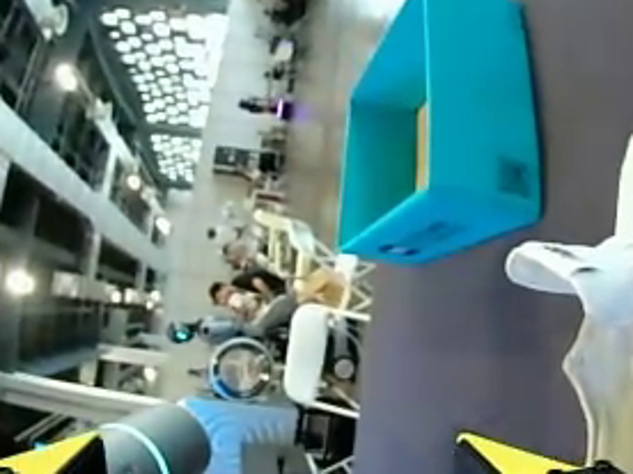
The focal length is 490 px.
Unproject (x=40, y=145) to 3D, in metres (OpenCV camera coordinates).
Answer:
(-4.093, -1.438, 6.291)

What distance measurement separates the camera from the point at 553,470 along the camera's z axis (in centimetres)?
8.0

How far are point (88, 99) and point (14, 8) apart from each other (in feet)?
6.76

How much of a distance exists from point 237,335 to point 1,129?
4.68 m

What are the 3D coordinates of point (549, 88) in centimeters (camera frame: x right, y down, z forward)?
(26.3, -17.0, 48.2)

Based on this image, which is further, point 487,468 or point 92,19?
point 92,19

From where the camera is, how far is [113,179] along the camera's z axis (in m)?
7.21

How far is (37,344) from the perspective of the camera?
6785 millimetres

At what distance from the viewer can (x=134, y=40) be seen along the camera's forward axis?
6.90m

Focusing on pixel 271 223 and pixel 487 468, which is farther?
pixel 271 223

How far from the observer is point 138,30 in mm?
6849

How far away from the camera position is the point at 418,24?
616 mm

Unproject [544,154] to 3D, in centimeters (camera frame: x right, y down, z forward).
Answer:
(25.2, -9.3, 48.7)

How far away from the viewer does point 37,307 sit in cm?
679.7

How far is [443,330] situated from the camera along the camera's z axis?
67.4 cm

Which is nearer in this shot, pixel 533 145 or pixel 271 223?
pixel 533 145

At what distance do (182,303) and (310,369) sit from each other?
17.595 feet

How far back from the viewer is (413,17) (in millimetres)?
603

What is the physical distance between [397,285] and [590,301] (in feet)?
2.28

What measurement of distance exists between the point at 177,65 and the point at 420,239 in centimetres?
737.9

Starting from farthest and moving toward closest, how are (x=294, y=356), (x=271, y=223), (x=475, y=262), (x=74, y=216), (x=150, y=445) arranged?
(x=74, y=216), (x=271, y=223), (x=294, y=356), (x=475, y=262), (x=150, y=445)

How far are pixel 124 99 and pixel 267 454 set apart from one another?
20.767 feet

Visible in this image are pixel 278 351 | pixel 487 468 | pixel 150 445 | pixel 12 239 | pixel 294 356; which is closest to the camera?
pixel 487 468
